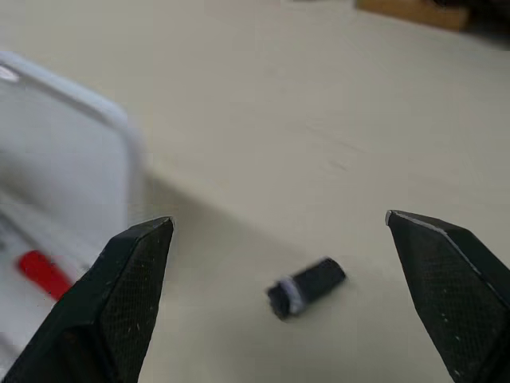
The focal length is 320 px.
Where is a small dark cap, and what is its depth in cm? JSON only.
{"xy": [306, 285], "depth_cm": 15.5}
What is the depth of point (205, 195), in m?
0.204
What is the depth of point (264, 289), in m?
0.166
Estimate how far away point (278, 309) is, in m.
0.153
